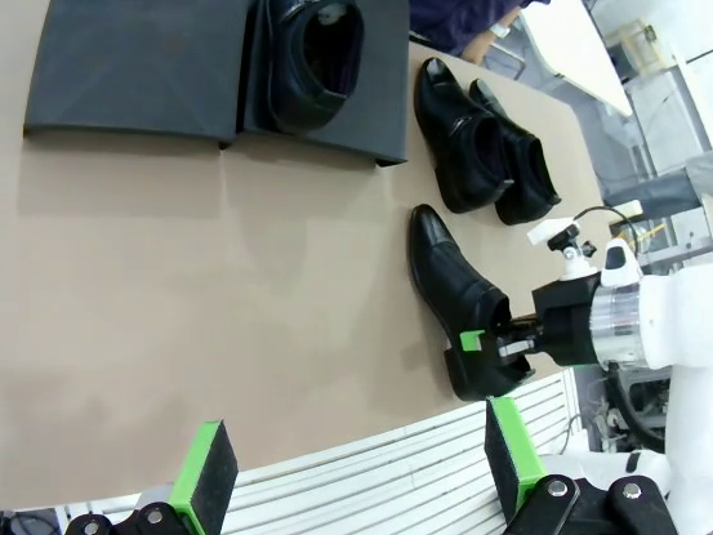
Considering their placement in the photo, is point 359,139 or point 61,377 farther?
point 359,139

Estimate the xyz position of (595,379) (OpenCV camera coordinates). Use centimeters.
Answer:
(137.9, 63.4, 240.1)

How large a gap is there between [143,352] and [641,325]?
44.9 cm

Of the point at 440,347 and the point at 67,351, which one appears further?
the point at 440,347

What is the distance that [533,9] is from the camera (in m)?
1.165

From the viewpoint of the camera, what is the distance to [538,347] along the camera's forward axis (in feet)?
1.458

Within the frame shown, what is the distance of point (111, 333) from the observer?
1.306 ft

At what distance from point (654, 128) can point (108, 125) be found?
435.8 cm

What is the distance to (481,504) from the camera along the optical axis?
0.775 meters

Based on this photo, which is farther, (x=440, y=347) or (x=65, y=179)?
(x=440, y=347)

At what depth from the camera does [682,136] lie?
127.06 inches

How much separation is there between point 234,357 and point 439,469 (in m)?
0.461

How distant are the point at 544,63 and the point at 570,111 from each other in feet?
0.537

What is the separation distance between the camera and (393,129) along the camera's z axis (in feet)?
1.850

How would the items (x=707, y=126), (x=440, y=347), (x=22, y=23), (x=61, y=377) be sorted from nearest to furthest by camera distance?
(x=61, y=377) < (x=22, y=23) < (x=440, y=347) < (x=707, y=126)

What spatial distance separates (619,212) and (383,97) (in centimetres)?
104.0

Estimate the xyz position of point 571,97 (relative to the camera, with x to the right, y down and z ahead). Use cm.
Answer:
(163.5, -131.3, 314.9)

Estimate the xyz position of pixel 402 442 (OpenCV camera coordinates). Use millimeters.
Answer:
(75, 282, 715)

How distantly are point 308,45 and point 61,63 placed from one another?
255mm

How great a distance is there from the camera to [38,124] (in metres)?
0.336

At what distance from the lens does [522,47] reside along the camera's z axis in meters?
2.841

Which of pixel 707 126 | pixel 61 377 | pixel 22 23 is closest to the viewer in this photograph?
pixel 61 377

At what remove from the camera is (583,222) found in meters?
0.928
